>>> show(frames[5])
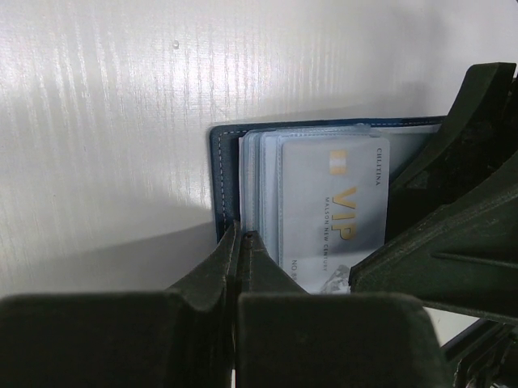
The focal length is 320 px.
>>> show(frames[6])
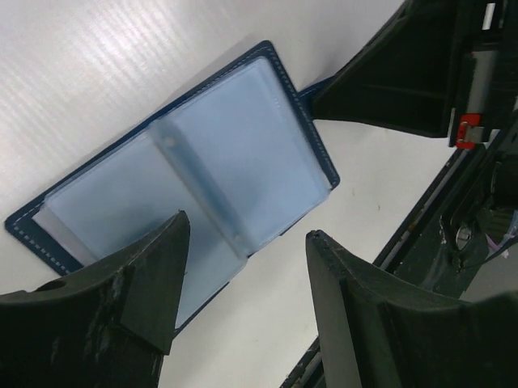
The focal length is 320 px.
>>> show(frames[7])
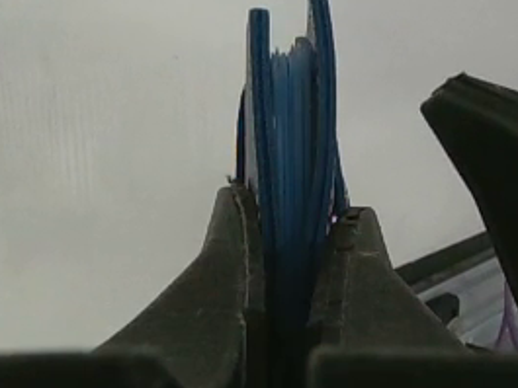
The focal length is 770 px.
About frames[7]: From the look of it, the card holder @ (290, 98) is 12.6 centimeters from the camera.
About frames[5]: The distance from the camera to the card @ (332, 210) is 14.7 centimeters.
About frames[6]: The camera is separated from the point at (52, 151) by 14.1 centimeters.
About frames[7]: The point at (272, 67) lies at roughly 12.9 centimeters from the camera.
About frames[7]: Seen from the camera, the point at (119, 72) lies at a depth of 39.7 centimeters.
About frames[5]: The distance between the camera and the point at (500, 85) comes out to 14.8 centimeters.
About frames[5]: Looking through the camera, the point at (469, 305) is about 12.8 centimeters away.
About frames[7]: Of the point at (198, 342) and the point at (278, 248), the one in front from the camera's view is the point at (198, 342).
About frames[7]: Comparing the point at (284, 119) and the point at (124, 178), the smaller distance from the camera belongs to the point at (284, 119).
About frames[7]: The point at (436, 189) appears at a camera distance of 62.8 centimeters.
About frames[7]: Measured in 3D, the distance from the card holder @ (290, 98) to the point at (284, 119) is 0.4 centimeters.
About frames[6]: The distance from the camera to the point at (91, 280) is 8.6 centimeters.
